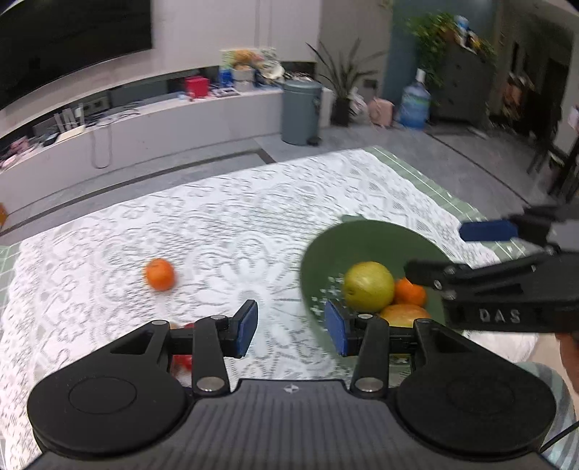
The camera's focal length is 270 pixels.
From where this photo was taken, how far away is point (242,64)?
1.51 m
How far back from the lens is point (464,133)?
2.38 m
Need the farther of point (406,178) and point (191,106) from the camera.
point (191,106)
